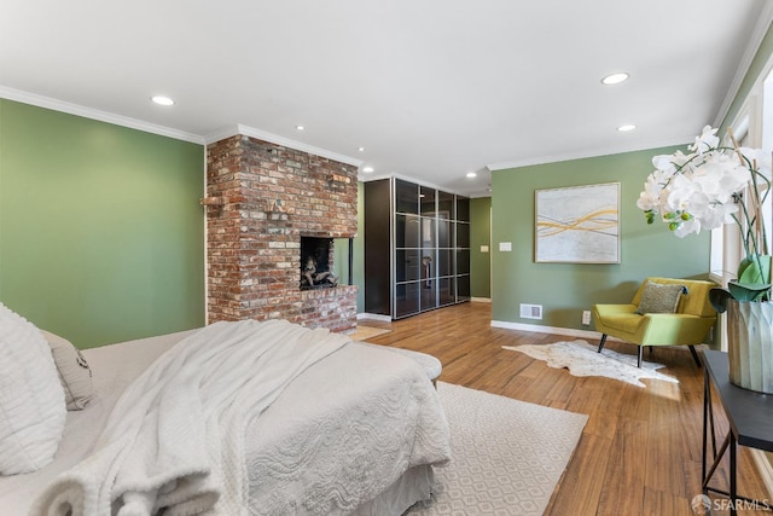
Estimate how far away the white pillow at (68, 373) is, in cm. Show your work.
Edge pixels: (52, 332), (78, 410)
Physical span: about 27.9 cm
Span in pixels = sqrt((78 - 52)^2 + (410 - 332)^2) = 82 px
Focal length: about 360 px
Depth = focal length * physical span / span in pixels = 360 * 27.9 / 82 = 122.5 cm
